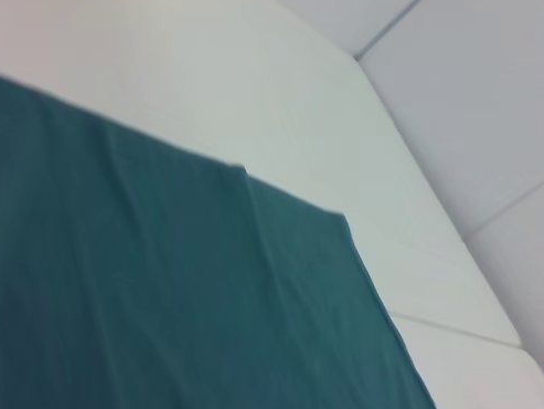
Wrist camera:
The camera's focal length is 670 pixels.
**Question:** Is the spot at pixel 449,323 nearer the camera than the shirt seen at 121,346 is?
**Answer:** No

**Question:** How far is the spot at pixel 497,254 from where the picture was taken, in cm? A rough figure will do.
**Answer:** The distance between the lens and the spot at pixel 497,254 is 99 cm.

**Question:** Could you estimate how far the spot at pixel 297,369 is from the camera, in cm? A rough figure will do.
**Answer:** The z-distance from the camera to the spot at pixel 297,369 is 48 cm.

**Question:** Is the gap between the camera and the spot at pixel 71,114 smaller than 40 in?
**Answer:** Yes

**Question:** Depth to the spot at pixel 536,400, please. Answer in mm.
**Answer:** The estimated depth of the spot at pixel 536,400 from the camera is 802 mm.

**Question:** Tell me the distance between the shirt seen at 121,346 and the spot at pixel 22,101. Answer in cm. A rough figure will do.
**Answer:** Between the shirt seen at 121,346 and the spot at pixel 22,101, the distance is 18 cm.

